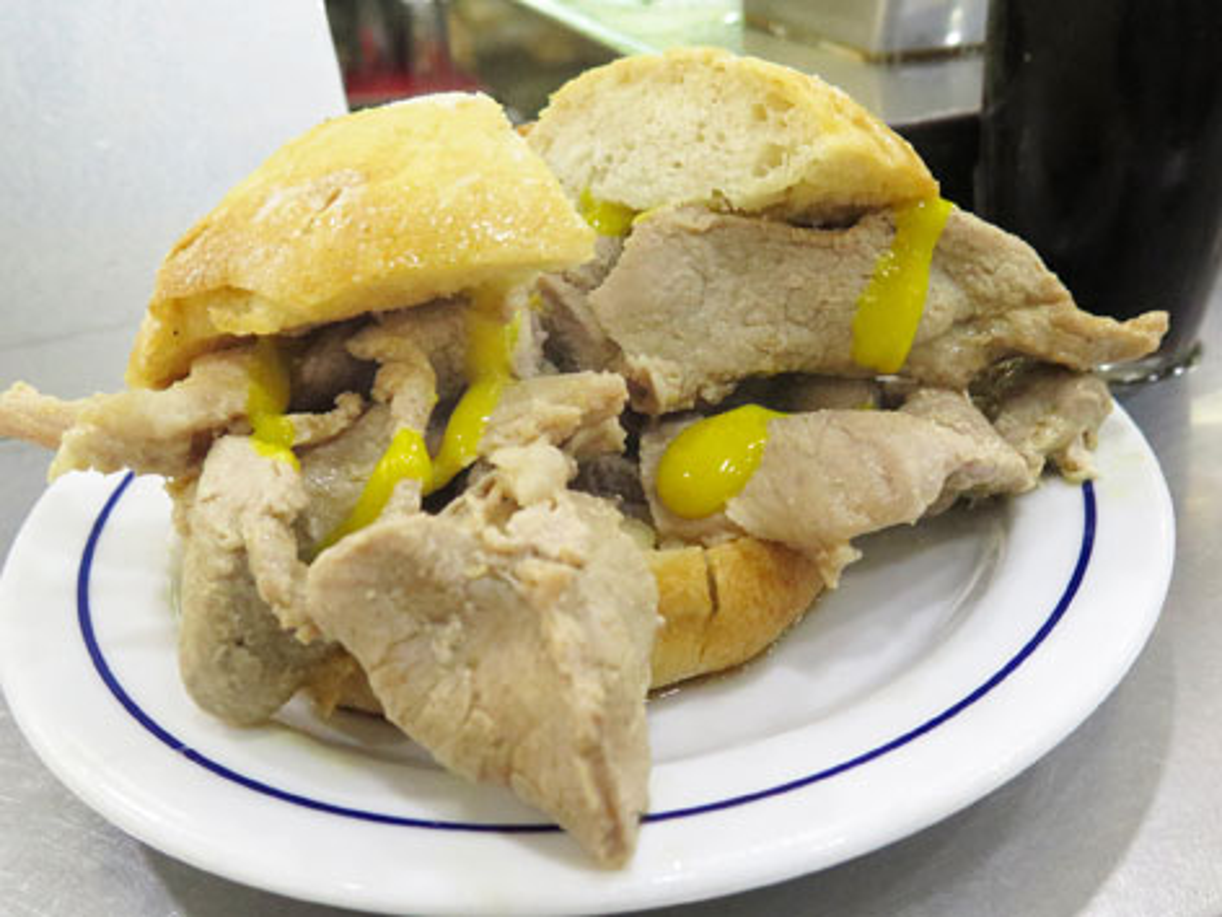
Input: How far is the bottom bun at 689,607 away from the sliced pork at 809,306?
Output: 5.9 cm
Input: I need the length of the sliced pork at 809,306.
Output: 10.8 cm
